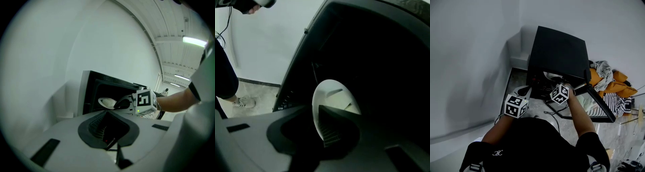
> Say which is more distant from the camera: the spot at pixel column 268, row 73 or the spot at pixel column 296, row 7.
The spot at pixel column 268, row 73
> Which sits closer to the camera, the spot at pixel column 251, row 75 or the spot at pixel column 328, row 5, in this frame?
The spot at pixel column 328, row 5
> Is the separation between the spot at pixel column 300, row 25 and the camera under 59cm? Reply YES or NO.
YES
